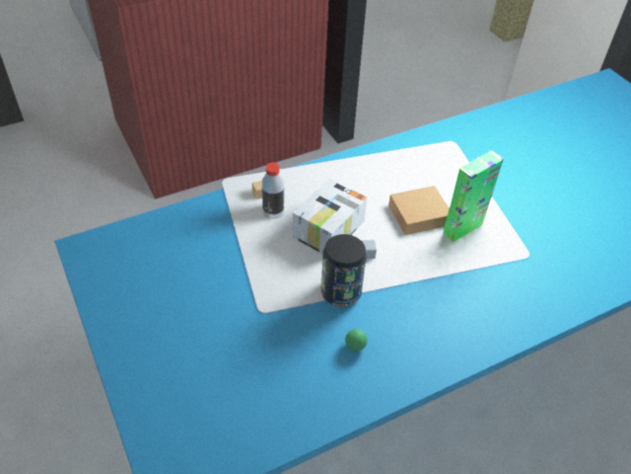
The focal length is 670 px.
1. Tell me how wide the jar located at (x=343, y=270) is.
0.08 m
2. Give the depth of the bottle located at (x=273, y=193) relative to the camera.
1.44 m
3. Kindly provide the distance between the box located at (x=328, y=214) and the bottle located at (x=273, y=193).
0.13 m
